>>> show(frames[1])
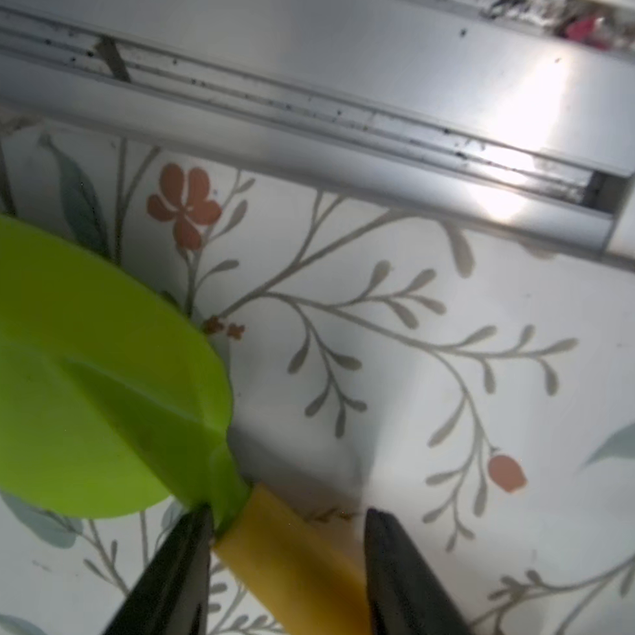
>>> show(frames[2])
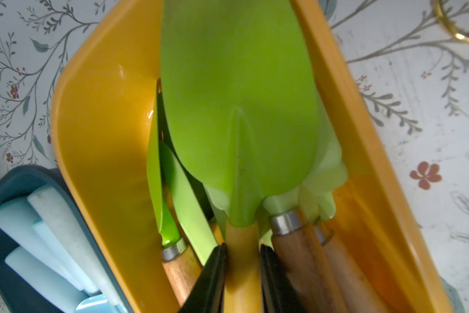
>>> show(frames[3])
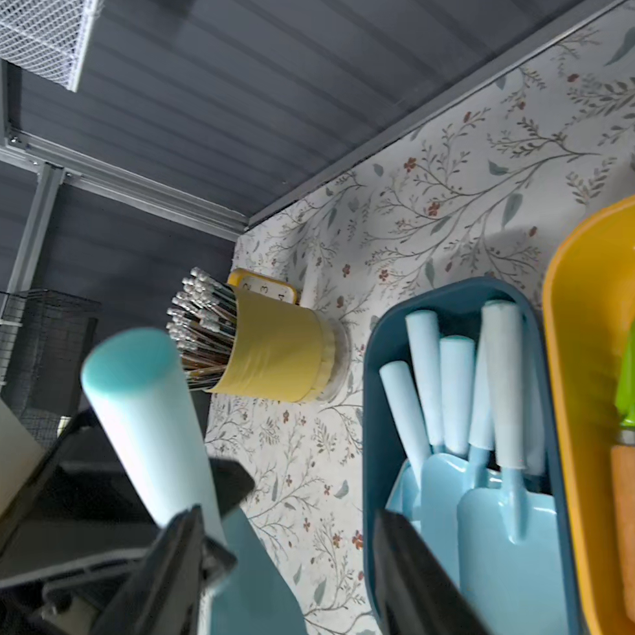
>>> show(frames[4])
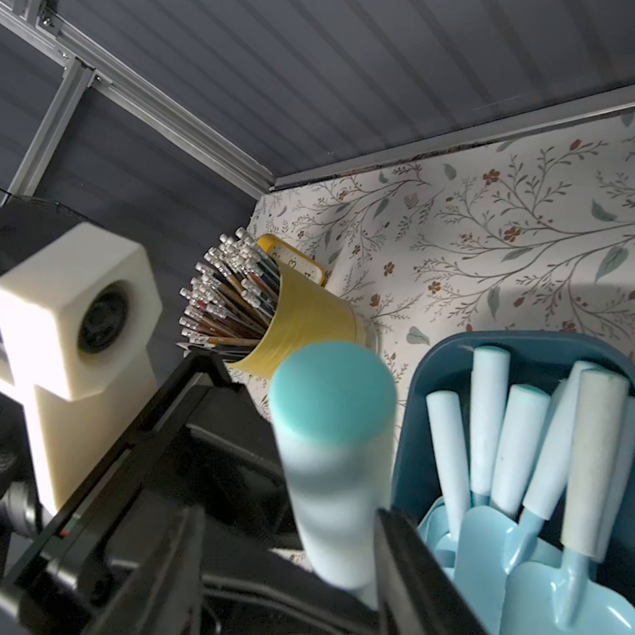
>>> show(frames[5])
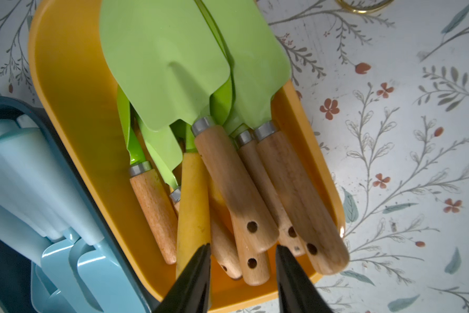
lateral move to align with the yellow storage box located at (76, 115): left by 0.138 metres
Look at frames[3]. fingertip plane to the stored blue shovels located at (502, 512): 0.132 metres
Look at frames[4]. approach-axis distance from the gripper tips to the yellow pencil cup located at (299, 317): 0.299 metres
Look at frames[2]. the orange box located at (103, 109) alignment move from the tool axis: left by 0.098 metres, up by 0.060 metres
